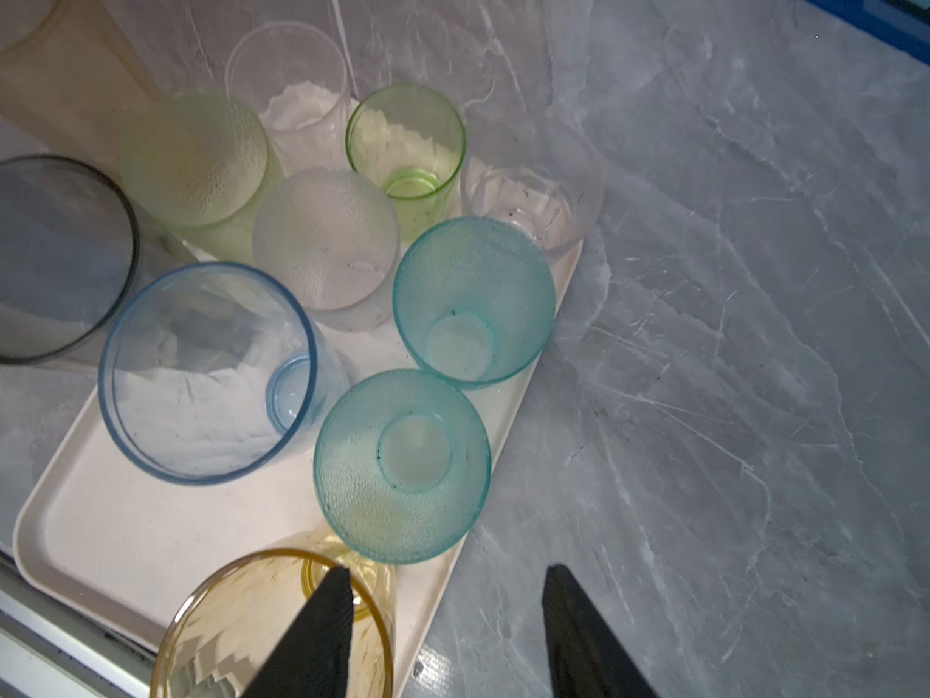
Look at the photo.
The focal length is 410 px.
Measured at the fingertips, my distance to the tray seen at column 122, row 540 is two hundred ninety-three millimetres.
